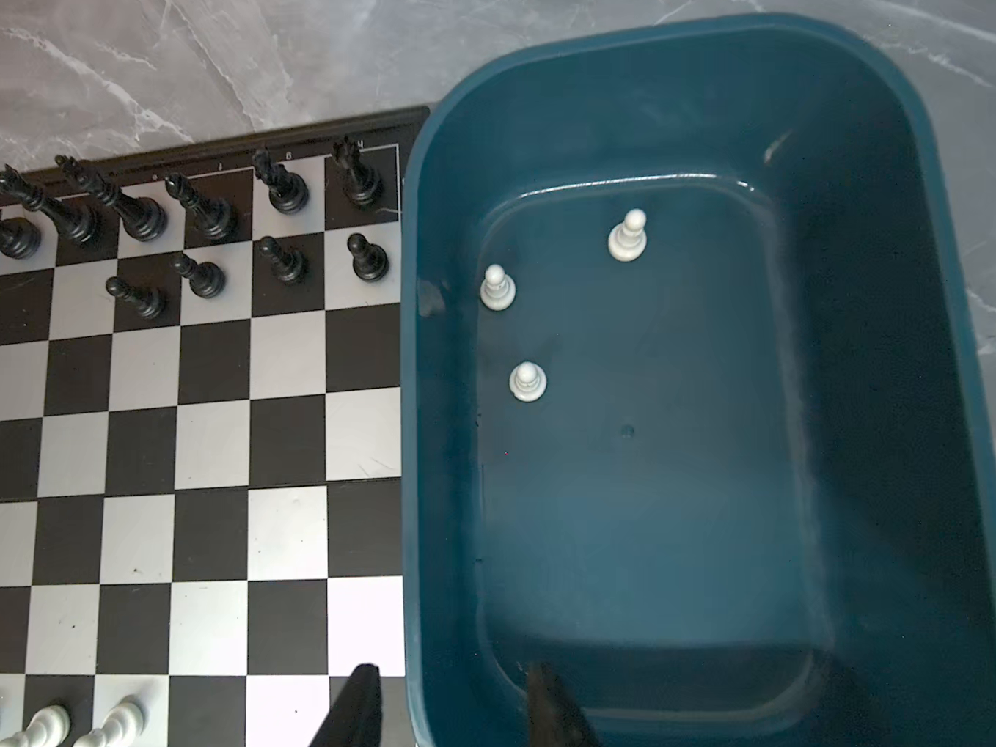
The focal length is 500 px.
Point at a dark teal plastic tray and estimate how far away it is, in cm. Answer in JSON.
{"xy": [716, 528], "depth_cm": 20.0}
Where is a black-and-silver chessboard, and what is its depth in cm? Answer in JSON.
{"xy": [114, 498], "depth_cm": 22.5}
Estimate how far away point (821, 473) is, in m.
0.193
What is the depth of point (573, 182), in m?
0.224
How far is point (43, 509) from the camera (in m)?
0.230
